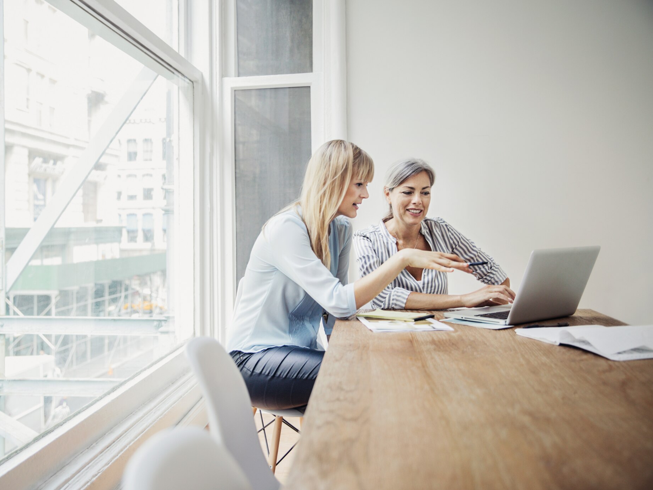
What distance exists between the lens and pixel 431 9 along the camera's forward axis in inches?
101

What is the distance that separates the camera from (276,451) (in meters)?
1.60

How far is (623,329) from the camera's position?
1.16 m

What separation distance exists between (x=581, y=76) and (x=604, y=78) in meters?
0.13

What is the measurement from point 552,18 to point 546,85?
38 cm

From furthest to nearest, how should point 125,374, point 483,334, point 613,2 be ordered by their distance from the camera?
point 613,2 → point 125,374 → point 483,334

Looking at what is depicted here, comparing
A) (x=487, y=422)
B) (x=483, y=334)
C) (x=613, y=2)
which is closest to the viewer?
(x=487, y=422)

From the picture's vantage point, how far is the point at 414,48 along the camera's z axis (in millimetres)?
2590

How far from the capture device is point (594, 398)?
2.54 feet

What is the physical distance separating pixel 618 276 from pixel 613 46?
4.36 feet

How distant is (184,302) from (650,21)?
3.17m

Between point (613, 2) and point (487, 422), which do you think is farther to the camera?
point (613, 2)

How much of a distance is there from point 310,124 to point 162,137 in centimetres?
89

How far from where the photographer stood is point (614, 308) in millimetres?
2541

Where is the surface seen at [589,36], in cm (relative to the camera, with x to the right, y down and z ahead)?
(152, -121, 251)

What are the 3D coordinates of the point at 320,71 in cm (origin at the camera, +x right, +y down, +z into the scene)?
(-4, -108, 269)

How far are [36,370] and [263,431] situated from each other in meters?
1.01

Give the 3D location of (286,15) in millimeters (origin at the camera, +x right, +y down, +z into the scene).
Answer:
(-254, -1452, 2727)

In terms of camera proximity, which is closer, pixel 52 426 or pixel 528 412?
pixel 528 412

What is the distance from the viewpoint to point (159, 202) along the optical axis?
232 centimetres

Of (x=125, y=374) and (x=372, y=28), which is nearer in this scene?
(x=125, y=374)

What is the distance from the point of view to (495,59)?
254 centimetres

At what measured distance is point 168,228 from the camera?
8.07 ft
